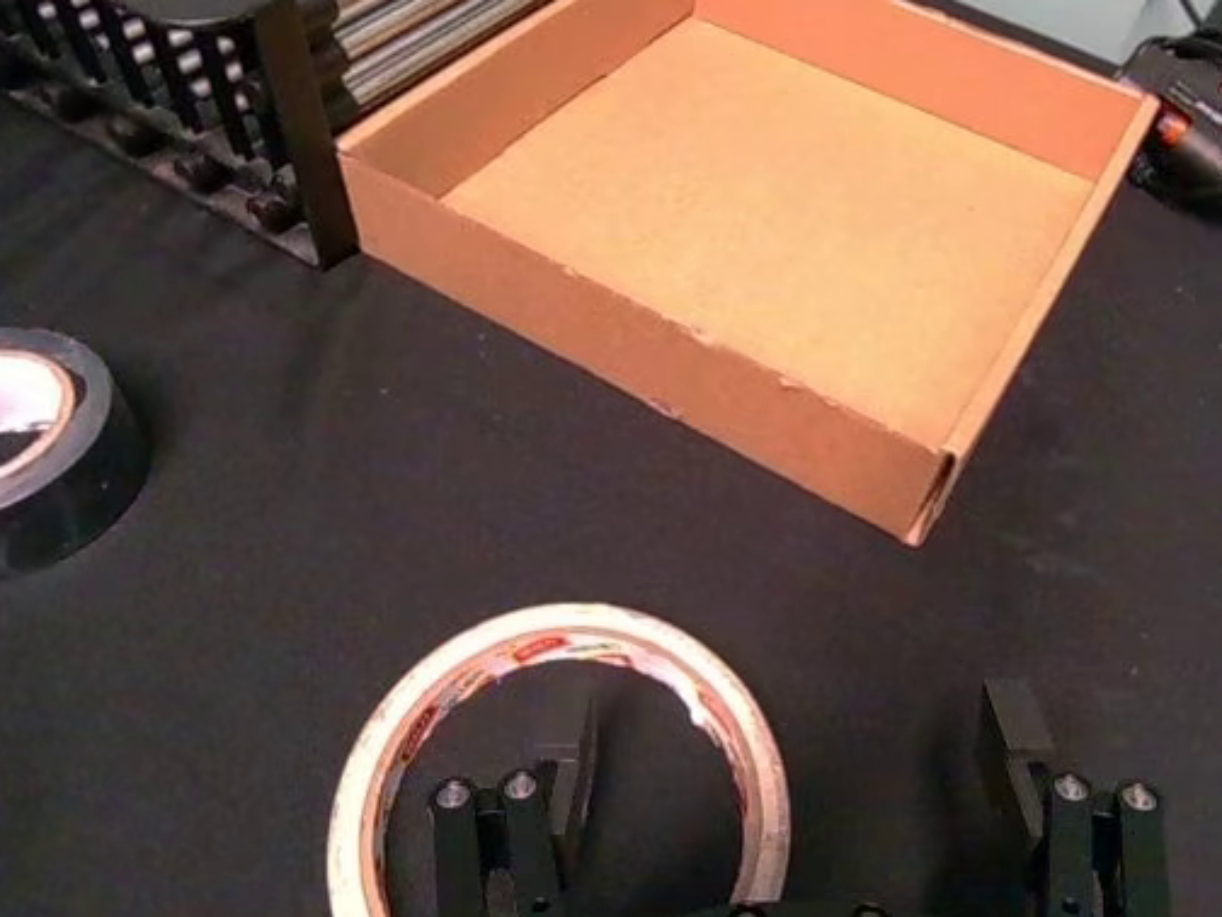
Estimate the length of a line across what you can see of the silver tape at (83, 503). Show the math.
Physical span ≈ 5.6 cm
Opposite edges: (60, 333), (60, 559)
Apparent span = 559 - 333 = 226 px
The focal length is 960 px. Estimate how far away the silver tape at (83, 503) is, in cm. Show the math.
Depth = focal length · physical span / apparent span = 960 · 5.6 / 226 = 23.8 cm
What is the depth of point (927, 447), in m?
0.22
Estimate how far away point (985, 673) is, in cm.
23.2
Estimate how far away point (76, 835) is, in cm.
18.9
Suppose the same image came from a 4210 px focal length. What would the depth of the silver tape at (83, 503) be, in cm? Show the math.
Depth = focal length · physical span / apparent span = 4210 · 5.6 / 226 = 104.3 cm
